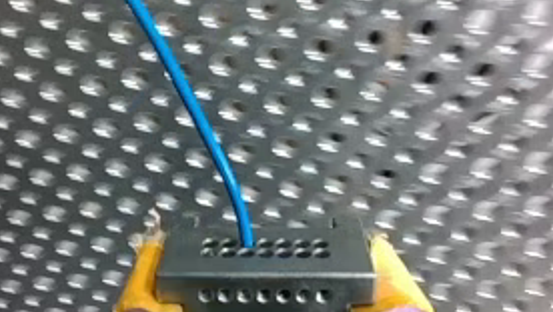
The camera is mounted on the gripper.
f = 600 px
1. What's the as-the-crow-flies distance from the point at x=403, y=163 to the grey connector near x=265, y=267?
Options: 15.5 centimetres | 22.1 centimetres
15.5 centimetres
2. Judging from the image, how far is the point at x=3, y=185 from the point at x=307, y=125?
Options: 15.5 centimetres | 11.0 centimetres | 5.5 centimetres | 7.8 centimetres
15.5 centimetres
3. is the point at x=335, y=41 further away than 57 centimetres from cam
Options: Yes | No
No
